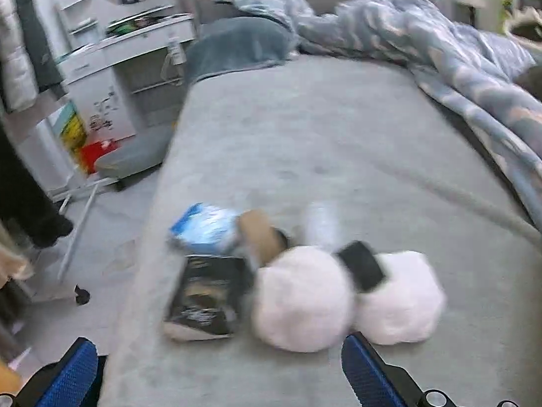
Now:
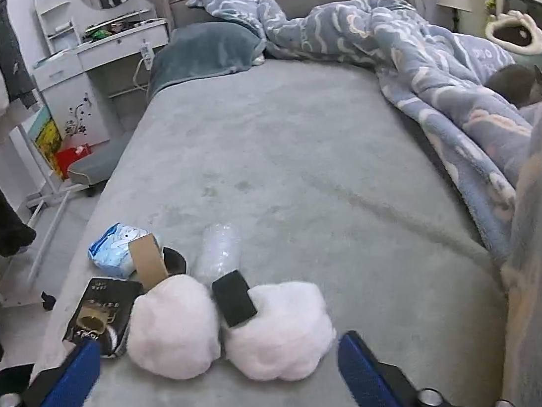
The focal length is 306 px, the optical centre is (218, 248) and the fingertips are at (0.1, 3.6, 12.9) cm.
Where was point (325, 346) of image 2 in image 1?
[439, 310]
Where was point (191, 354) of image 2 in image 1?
[332, 321]
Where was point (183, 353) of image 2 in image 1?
[324, 321]
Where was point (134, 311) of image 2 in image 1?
[261, 283]
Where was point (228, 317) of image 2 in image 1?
[359, 283]
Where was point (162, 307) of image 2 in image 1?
[298, 276]
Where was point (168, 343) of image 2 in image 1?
[309, 312]
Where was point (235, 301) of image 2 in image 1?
[361, 269]
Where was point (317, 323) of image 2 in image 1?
[432, 288]
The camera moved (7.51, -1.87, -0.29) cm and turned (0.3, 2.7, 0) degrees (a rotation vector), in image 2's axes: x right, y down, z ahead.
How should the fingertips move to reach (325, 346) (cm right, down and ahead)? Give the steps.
In image 1: (439, 310)
Lens distortion: too large to triangulate
Depth ≈ 17.3 cm
Right of the camera ≈ 6.6 cm
Down from the camera ≈ 6.0 cm
From the fingertips = (right, down, depth) - fingertips = (6.6, 6.0, 17.3) - (0.1, 3.6, 12.9) = (6.5, 2.4, 4.4) cm
If I closed now, would that point be between the fingertips? no
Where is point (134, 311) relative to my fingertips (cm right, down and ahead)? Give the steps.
In image 1: (261, 283)
Lens distortion: small
Corrected for the turn = (261, 283) rotated by (-0.3, -2.7, 0) degrees = (246, 284)
Shift in x = 246 - 134 = 112 px
Pixels from centre = 246 - 218 = 28 px
Depth = (focal length * move right - pixels from centre * move ahead) / shift = (306 * 7.51 - 28 * (-0.29)) / 112 = (2298.06 - (-8.12)) / 112 = 2306.18 / 112 = 20.6 cm
Right of the camera ≈ -5.9 cm
Down from the camera ≈ 4.4 cm
From the fingertips = (right, down, depth) - fingertips = (-5.9, 4.4, 20.6) - (0.1, 3.6, 12.9) = (-6.0, 0.8, 7.7) cm
If I closed now, would that point be between the fingertips? no
